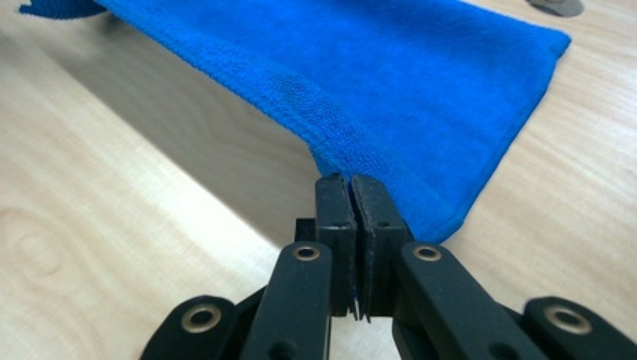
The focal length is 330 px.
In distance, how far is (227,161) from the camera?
17.3 cm

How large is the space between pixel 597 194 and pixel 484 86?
8.8cm

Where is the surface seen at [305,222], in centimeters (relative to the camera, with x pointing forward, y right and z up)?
(9.4, -0.3, -1.2)

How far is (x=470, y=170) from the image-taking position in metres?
0.175

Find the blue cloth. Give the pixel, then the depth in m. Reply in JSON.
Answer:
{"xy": [391, 83], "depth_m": 0.209}

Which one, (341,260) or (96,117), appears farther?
(96,117)

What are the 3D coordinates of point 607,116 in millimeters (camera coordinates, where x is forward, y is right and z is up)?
(205, 184, 40)

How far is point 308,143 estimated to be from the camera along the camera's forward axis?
157 millimetres

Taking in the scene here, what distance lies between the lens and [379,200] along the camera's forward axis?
8.9cm

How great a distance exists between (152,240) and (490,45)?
23.3 centimetres

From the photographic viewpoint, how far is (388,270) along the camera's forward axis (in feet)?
0.252

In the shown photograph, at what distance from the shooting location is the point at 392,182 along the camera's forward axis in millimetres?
157

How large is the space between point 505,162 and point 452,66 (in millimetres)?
77

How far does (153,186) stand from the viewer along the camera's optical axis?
0.163m

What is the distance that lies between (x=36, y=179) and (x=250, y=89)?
0.116m

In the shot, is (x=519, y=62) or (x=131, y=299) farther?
(x=519, y=62)

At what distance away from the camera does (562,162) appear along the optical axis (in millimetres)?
184

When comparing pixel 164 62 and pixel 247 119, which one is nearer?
pixel 247 119
